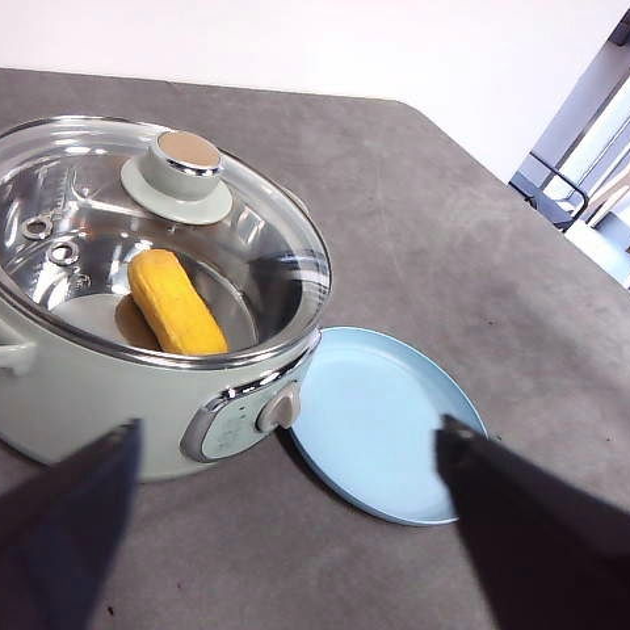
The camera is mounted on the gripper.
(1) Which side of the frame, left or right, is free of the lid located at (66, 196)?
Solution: Right
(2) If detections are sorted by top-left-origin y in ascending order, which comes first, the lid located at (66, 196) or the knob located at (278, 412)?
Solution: The lid
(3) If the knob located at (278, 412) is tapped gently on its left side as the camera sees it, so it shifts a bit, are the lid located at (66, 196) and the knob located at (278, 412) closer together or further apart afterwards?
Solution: Further apart
